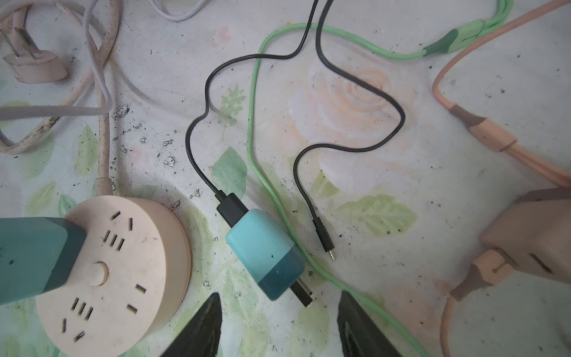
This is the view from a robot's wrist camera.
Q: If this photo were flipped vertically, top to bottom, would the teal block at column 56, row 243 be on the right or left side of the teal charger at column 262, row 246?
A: Left
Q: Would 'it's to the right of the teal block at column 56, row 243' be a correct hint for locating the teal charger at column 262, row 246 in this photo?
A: Yes
